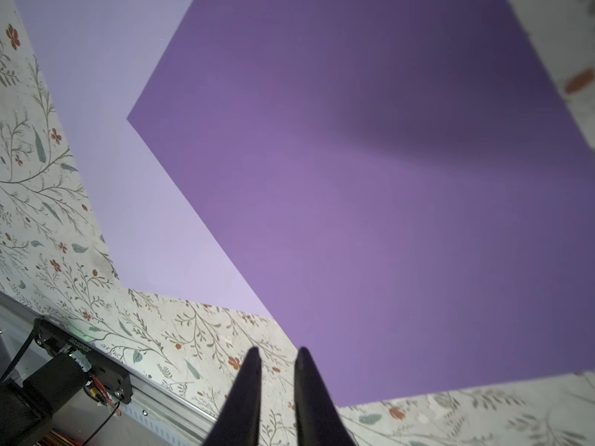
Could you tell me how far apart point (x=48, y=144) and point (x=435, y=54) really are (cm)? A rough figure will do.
Roughly 33 cm

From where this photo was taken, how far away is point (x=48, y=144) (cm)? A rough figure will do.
Roughly 23 cm

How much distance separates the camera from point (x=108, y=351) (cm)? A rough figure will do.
Roughly 35 cm

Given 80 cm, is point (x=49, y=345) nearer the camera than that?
Yep

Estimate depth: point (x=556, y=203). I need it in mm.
Roughly 130 mm

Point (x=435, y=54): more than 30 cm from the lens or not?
Nope

